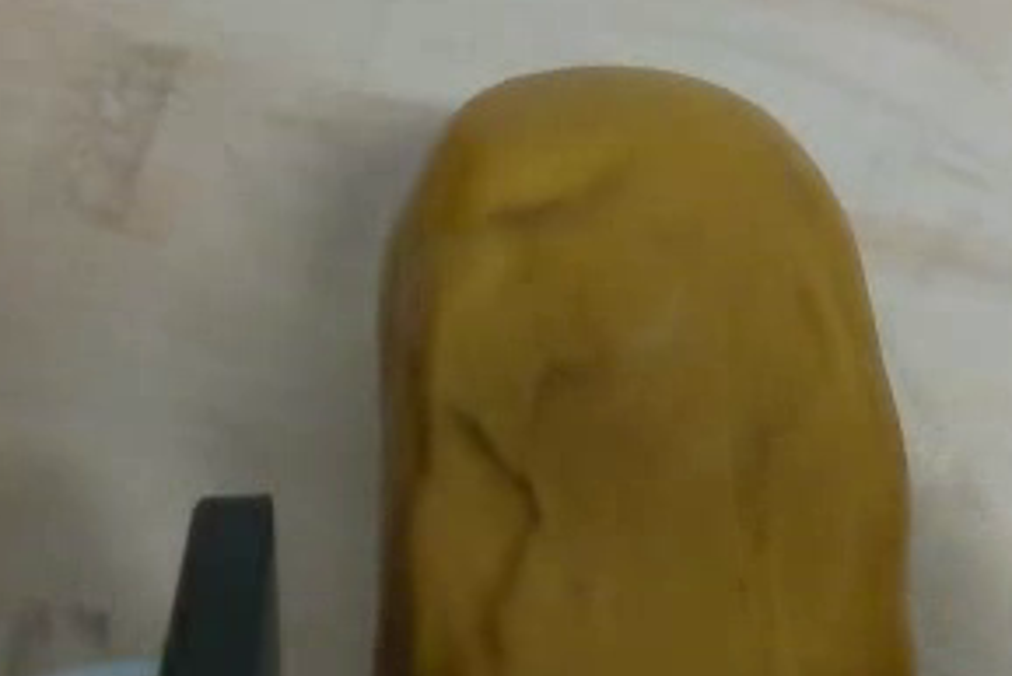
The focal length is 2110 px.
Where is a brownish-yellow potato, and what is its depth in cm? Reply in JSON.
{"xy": [649, 467], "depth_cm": 18.1}
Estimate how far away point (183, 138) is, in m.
0.245
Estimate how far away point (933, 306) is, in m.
0.242
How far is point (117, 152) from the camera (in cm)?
24.4
